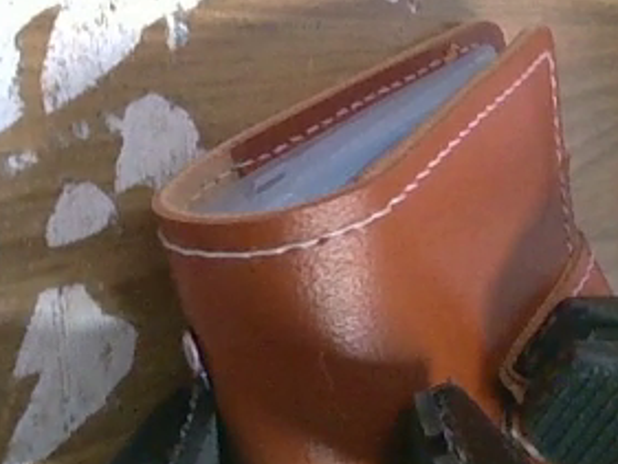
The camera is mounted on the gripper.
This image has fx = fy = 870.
1. Please give distance of the point at (x=234, y=308) from the point at (x=337, y=31). In millimetres, please.
47
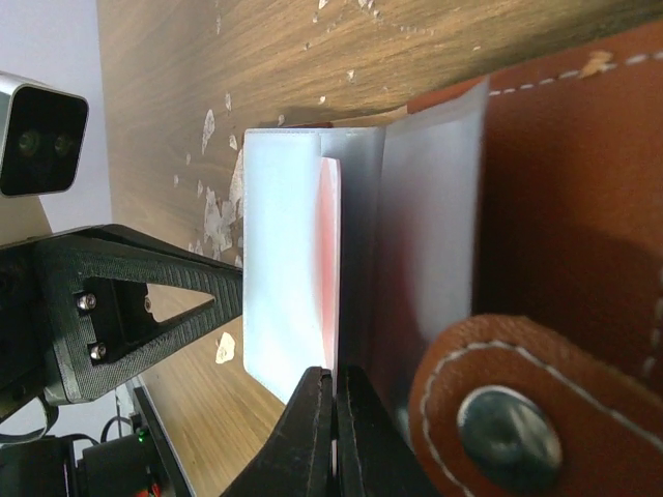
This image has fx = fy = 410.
2. Please give distance of the point at (x=109, y=173) from the point at (x=447, y=298). In millimetres, please.
577
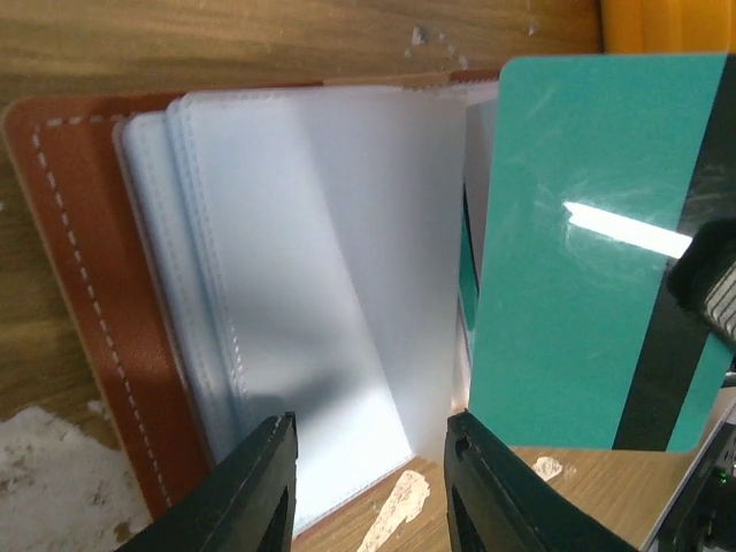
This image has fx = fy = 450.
3. Please give distance of the point at (x=539, y=444) from the point at (x=397, y=350). In millimetres, please.
40
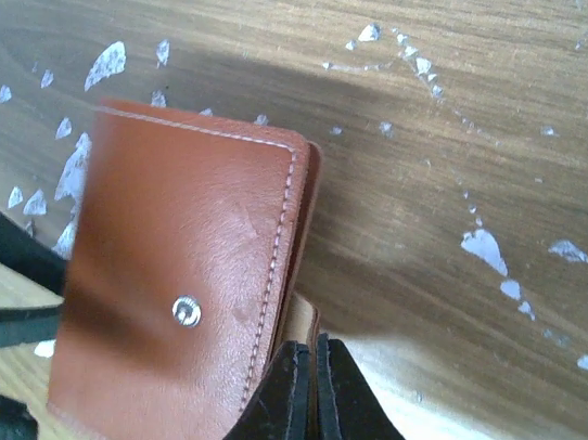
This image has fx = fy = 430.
4. Please give distance of the point at (x=359, y=191) from the point at (x=64, y=132). In millimetres, please.
141
